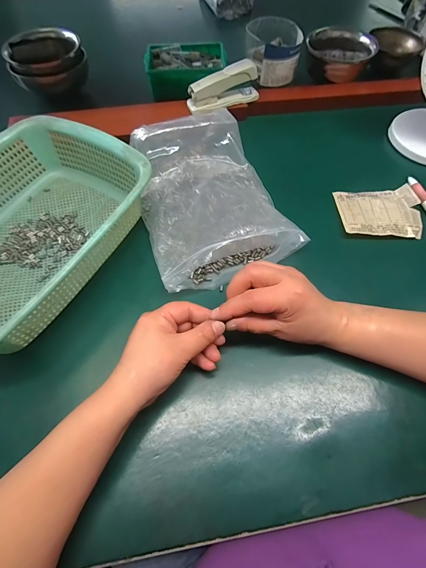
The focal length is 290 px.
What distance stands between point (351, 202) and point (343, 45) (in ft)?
1.23

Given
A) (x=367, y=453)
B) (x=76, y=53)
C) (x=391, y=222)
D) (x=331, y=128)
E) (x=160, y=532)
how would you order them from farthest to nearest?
(x=331, y=128) > (x=76, y=53) > (x=391, y=222) > (x=367, y=453) > (x=160, y=532)

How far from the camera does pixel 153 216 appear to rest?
0.40m

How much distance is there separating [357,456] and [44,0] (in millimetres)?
1632

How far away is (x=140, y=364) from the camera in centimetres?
25.5

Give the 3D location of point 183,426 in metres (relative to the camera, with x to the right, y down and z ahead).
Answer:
(-0.029, 0.140, 0.289)

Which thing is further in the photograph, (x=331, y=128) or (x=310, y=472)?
(x=331, y=128)

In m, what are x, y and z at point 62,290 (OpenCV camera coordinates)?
(-0.161, 0.007, 0.314)

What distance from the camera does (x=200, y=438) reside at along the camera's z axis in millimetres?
283

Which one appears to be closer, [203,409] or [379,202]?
[203,409]

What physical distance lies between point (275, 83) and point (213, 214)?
32.2 cm

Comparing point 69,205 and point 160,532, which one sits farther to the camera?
point 69,205

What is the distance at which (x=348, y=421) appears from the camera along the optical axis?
11.37 inches

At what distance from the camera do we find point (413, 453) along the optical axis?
0.28 meters

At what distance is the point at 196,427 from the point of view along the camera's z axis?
0.29 metres

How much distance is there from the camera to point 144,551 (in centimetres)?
24.2

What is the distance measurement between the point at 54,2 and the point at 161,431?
150.8cm

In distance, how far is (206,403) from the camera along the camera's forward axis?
0.983 ft

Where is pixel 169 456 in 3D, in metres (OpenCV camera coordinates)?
(-0.041, 0.161, 0.275)

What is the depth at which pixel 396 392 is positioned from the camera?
0.30 meters

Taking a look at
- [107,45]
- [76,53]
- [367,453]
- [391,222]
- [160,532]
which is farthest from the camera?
[107,45]

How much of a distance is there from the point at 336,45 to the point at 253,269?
1.882 feet

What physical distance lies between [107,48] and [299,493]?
1492 mm
